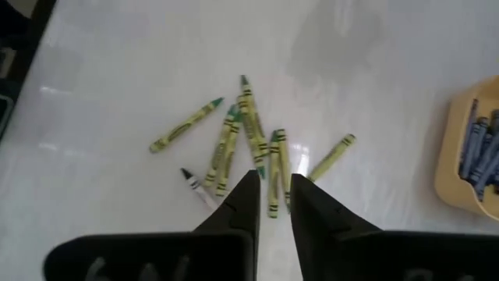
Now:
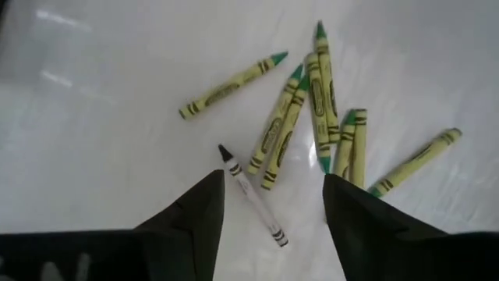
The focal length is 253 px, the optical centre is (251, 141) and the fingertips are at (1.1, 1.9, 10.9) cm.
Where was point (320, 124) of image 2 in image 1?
[253, 143]
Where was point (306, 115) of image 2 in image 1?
[242, 138]
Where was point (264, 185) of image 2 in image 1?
[218, 193]
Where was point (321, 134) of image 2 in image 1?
[255, 151]
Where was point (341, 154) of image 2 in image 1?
[272, 163]
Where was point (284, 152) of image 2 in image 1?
[230, 167]
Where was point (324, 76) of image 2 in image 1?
[251, 111]
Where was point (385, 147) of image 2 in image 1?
[304, 153]
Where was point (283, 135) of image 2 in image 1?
[227, 155]
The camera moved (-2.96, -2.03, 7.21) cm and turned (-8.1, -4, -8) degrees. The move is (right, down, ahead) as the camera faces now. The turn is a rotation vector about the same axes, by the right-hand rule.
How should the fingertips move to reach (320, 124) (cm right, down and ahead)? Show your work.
Same point in image 1: (253, 143)
Lens distortion: small
With the camera's turn undone = (253, 143) rotated by (8.1, 4, 8) degrees = (273, 109)
Parallax in x = 273 - 320 = -47 px
Pixels from centre = 273 - 251 = 22 px
Depth = (focal length × move right - pixels from centre × move ahead) / parallax = (253 × (-2.96) - 22 × 7.21) / (-47) = (-748.88 - 158.62) / (-47) = -907.5 / (-47) = 19.3 cm
Right of the camera = (x - centre x) × depth / focal length = (320 - 251) × 19.3 / 253 = 5.3 cm
Down from the camera = (y - centre y) × depth / focal length = (124 - 141) × 19.3 / 253 = -1.3 cm
From the fingertips = (right, down, depth) - fingertips = (5.3, -1.3, 19.3) - (1.1, 1.9, 10.9) = (4.2, -3.2, 8.4) cm
Is that point where the fingertips would close? no
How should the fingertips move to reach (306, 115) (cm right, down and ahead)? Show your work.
Same point in image 1: (242, 138)
Lens distortion: small
With the camera's turn undone = (242, 138) rotated by (8.1, 4, 8) degrees = (263, 102)
Parallax in x = 263 - 306 = -43 px
Pixels from centre = 263 - 251 = 12 px
Depth = (focal length × move right - pixels from centre × move ahead) / parallax = (253 × (-2.96) - 12 × 7.21) / (-43) = (-748.88 - 86.52) / (-43) = -835.4 / (-43) = 19.4 cm
Right of the camera = (x - centre x) × depth / focal length = (306 - 251) × 19.4 / 253 = 4.2 cm
Down from the camera = (y - centre y) × depth / focal length = (115 - 141) × 19.4 / 253 = -2.0 cm
From the fingertips = (right, down, depth) - fingertips = (4.2, -2.0, 19.4) - (1.1, 1.9, 10.9) = (3.1, -3.9, 8.5) cm
Is that point where the fingertips would close? no
